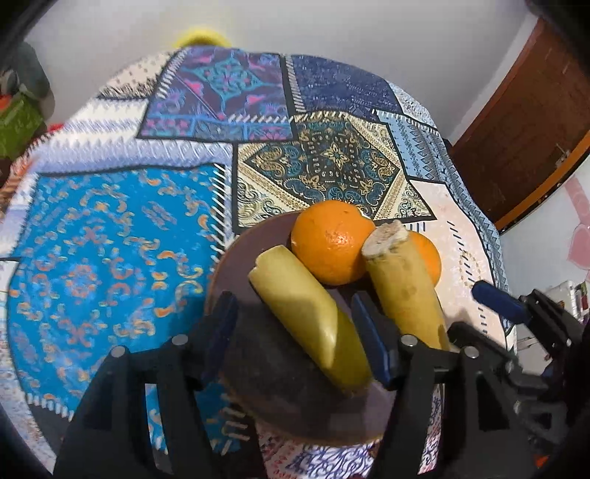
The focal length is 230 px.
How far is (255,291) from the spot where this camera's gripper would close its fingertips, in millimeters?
37

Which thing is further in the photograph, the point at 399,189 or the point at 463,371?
the point at 399,189

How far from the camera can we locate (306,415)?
0.349 feet

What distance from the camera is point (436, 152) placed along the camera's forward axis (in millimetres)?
344

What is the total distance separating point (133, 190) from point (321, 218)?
0.599ft

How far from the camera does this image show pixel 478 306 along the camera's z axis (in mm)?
203

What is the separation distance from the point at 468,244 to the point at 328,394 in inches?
10.44

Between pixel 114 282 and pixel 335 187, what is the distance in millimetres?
227

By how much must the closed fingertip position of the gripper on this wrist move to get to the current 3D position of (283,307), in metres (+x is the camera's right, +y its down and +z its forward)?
(-0.008, 0.008, 0.002)

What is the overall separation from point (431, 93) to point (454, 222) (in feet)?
5.127

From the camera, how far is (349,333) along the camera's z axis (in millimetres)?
123

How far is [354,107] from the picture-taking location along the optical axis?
307mm

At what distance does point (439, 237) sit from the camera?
0.775ft

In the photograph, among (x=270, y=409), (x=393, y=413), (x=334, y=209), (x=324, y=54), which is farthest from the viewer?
(x=324, y=54)

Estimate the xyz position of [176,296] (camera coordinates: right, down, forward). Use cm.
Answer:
(-8.2, 4.1, 13.6)

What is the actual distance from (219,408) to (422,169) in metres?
0.393

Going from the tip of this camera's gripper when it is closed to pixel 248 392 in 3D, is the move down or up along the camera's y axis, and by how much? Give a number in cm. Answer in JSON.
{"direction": "down", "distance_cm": 5.4}

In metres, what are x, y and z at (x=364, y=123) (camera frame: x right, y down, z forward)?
(0.104, -0.173, 0.303)

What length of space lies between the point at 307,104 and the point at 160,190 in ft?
0.783

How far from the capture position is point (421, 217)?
24.6cm

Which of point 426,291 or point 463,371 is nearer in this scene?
point 463,371

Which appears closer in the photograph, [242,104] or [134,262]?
[134,262]

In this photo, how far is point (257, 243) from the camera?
0.173 meters

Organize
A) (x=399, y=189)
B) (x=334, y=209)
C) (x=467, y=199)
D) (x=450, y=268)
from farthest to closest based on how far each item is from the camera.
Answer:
(x=467, y=199), (x=399, y=189), (x=450, y=268), (x=334, y=209)

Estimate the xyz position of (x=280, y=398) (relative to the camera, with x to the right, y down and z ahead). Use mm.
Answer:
(-9, 97, 111)

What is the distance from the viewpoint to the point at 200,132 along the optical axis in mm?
234

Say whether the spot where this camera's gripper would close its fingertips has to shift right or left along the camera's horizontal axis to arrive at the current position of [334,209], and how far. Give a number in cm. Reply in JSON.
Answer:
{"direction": "right", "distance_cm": 2.8}
